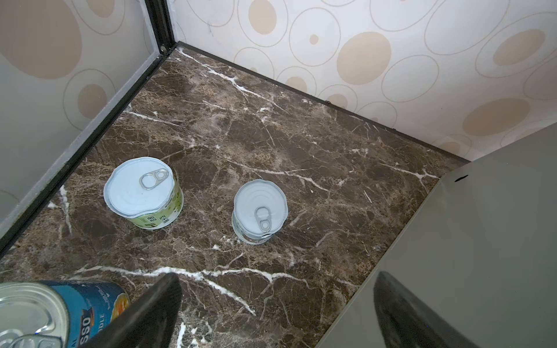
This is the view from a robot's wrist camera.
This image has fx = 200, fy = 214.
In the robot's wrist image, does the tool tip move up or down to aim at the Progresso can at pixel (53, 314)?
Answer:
Down.
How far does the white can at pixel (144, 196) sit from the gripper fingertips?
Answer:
21.3 centimeters.
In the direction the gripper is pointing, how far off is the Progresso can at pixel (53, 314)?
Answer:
2.4 centimeters.
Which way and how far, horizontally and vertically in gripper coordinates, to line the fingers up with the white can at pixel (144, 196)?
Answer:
Left 15.6 centimeters, down 4.0 centimeters.
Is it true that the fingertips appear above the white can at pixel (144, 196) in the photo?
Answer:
No.
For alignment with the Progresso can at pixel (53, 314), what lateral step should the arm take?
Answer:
Left 16.1 centimeters.
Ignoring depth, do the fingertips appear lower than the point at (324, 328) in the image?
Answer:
No.
